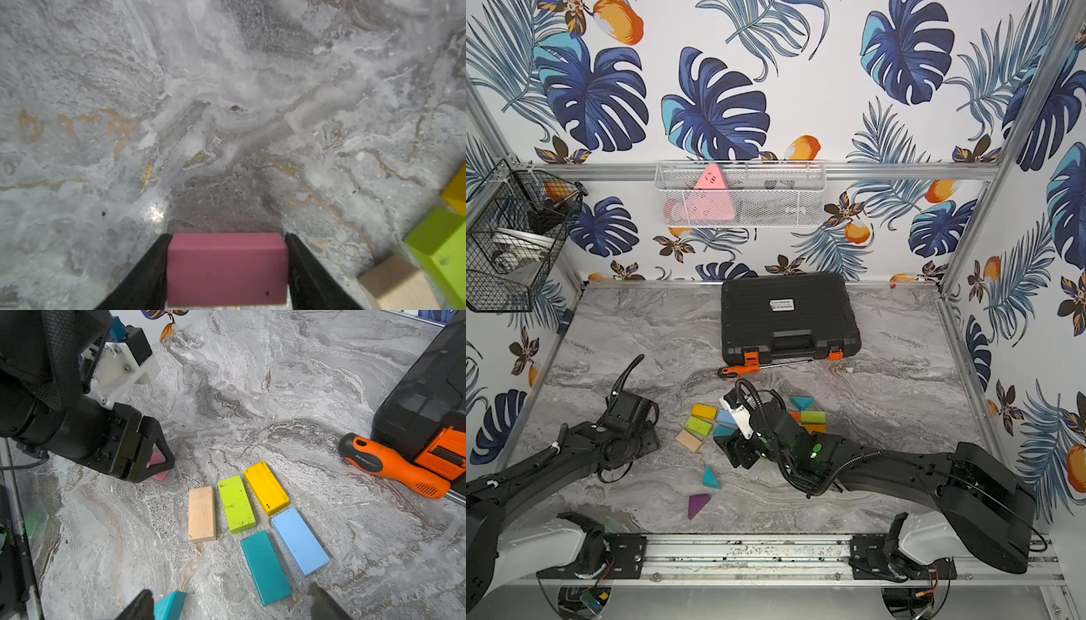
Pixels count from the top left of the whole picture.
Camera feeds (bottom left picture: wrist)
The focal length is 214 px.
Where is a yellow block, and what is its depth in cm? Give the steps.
Position in the image: (266, 487)
Edges: (253, 465), (279, 510)
Apparent size = sqrt((279 - 253)**2 + (510 - 465)**2) = 52 px
Real size ~ 6.2 cm
Depth = focal length * real size / apparent size = 214 * 6.2 / 52 = 25.5 cm
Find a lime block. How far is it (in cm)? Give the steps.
Position in the image: (237, 504)
Edges: (228, 478), (244, 530)
Apparent size = sqrt((244 - 228)**2 + (530 - 478)**2) = 54 px
Real size ~ 6.2 cm
Depth = focal length * real size / apparent size = 214 * 6.2 / 54 = 24.6 cm
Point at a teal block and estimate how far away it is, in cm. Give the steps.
Position in the image: (265, 568)
Edges: (251, 573), (279, 561)
Apparent size = sqrt((279 - 251)**2 + (573 - 561)**2) = 30 px
Real size ~ 2.9 cm
Depth = focal length * real size / apparent size = 214 * 2.9 / 30 = 20.7 cm
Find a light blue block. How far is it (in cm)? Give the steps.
Position in the image: (299, 541)
Edges: (287, 548), (312, 533)
Apparent size = sqrt((312 - 287)**2 + (548 - 533)**2) = 29 px
Real size ~ 2.9 cm
Depth = focal length * real size / apparent size = 214 * 2.9 / 29 = 21.4 cm
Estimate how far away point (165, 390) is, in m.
0.391
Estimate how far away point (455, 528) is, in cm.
21.3
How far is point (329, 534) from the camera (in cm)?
22.8
